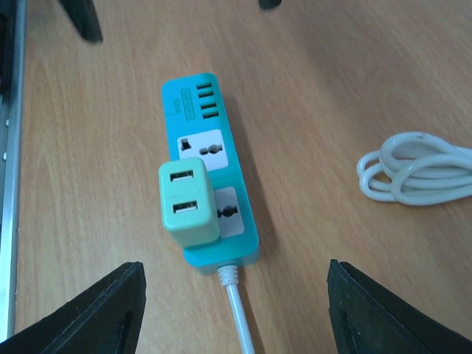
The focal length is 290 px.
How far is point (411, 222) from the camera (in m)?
0.210
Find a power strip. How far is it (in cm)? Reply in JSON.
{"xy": [197, 125], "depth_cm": 22.5}
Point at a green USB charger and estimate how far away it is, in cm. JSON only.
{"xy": [189, 213], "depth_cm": 14.5}
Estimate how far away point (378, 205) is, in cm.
21.8
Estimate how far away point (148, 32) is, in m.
0.324
